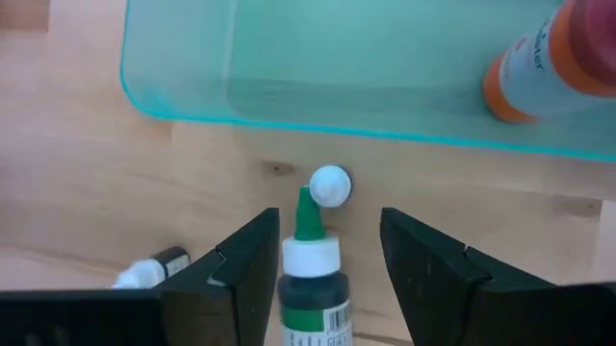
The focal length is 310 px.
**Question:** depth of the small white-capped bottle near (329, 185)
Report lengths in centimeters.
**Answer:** 13.6 centimeters

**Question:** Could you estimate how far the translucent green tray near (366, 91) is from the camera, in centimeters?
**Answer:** 16.2 centimeters

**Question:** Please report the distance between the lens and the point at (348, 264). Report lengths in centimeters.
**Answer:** 16.6 centimeters

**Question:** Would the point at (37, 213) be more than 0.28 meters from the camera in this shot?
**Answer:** nope

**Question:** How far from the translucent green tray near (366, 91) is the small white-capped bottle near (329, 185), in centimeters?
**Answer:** 5.8 centimeters

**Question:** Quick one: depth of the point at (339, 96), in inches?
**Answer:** 6.5 inches

